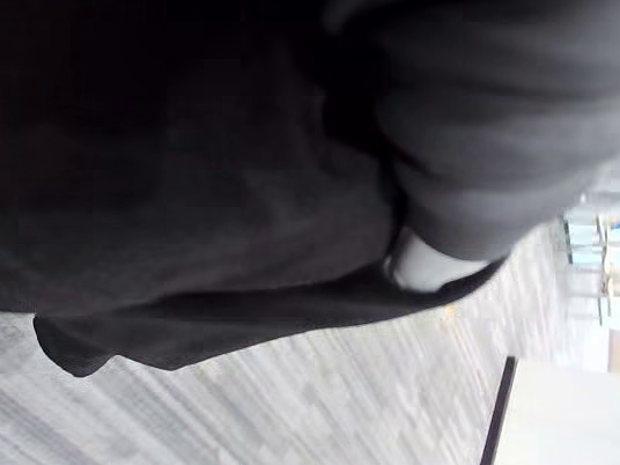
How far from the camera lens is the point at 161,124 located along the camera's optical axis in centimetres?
6.3

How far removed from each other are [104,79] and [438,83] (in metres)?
0.056

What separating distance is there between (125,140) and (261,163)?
2.4 centimetres

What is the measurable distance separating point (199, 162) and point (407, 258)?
1.91 inches

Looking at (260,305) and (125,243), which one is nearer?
(125,243)

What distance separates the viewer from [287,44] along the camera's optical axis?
0.204ft

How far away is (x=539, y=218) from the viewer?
6.6 cm

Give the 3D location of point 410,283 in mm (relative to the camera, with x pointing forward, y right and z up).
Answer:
(83, 24, -12)

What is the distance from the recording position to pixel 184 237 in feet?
0.222

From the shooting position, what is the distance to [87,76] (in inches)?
2.46

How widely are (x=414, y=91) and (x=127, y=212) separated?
5.3 cm

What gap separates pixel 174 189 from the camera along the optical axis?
0.064 metres

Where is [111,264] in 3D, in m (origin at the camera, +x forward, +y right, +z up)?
(0.070, -0.038, -0.006)

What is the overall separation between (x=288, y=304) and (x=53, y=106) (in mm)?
64

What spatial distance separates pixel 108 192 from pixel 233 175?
0.071 feet

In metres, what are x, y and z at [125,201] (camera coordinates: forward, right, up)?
(0.064, -0.033, 0.005)

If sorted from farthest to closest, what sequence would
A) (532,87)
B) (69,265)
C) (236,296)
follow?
(236,296) → (69,265) → (532,87)

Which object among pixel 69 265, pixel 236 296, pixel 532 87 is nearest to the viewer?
pixel 532 87

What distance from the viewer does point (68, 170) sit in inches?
2.48

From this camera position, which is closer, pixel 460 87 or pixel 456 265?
pixel 460 87

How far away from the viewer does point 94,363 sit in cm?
22.7

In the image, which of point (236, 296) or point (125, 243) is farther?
point (236, 296)

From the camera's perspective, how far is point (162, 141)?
63 millimetres
